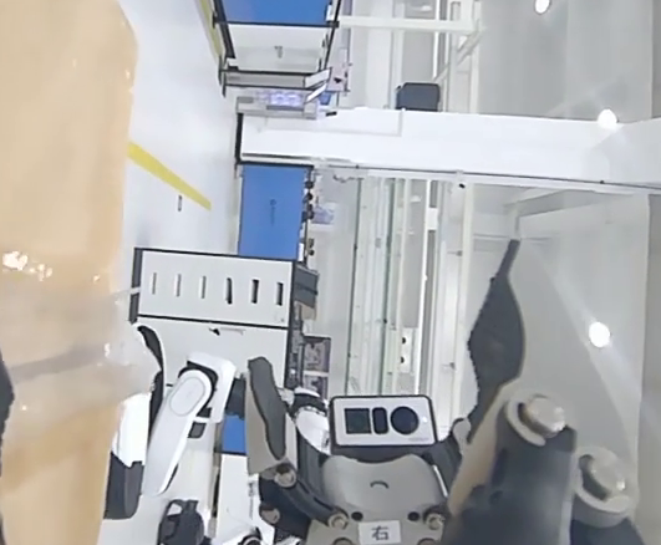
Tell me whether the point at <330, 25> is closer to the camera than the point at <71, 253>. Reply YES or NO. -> NO
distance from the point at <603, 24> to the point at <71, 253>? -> distance from the point at <603, 24> to the point at <71, 253> is roughly 7.48 m
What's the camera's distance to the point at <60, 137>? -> The depth of the point at <60, 137> is 0.16 m.
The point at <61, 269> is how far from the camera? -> The camera is separated from the point at <61, 269> by 0.17 m.
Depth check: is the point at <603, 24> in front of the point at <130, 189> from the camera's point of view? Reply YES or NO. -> NO
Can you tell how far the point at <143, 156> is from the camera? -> Looking through the camera, the point at <143, 156> is about 3.18 m away.
